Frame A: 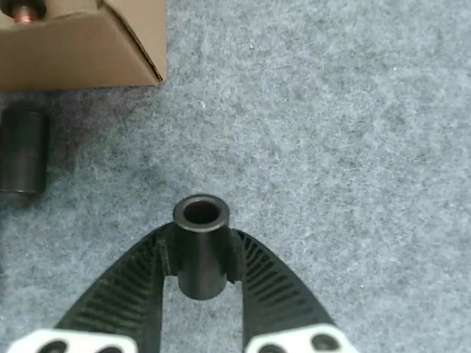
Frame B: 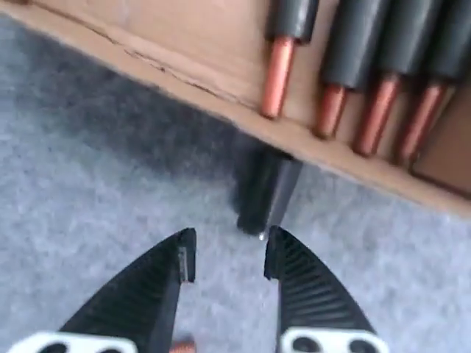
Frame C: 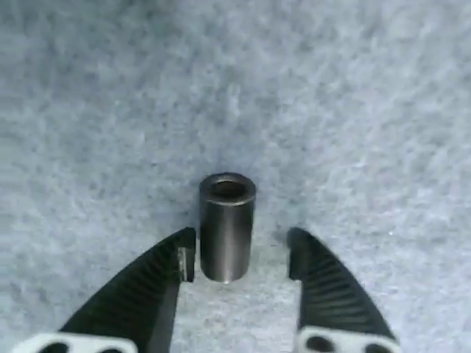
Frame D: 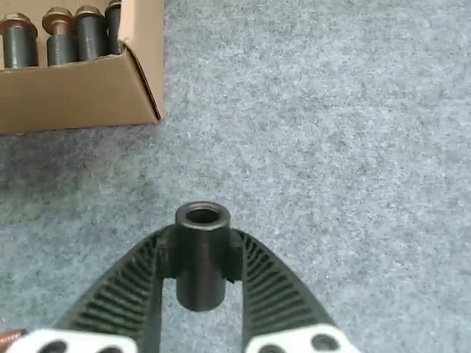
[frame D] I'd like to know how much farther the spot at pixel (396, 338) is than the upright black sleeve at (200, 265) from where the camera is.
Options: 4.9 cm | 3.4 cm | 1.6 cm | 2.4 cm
4.9 cm

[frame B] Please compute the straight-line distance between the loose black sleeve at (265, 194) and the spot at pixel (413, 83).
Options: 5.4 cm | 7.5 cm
7.5 cm

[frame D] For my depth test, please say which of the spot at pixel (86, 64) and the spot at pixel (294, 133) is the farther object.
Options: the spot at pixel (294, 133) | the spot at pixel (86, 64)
the spot at pixel (294, 133)

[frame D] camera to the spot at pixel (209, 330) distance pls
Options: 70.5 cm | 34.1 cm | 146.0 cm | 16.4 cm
16.4 cm

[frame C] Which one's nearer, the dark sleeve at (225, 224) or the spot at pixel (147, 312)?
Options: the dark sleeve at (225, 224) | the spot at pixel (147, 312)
the spot at pixel (147, 312)

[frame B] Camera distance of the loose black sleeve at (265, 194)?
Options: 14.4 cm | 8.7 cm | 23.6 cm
14.4 cm

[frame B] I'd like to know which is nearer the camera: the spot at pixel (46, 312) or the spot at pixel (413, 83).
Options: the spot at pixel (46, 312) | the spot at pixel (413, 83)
the spot at pixel (413, 83)

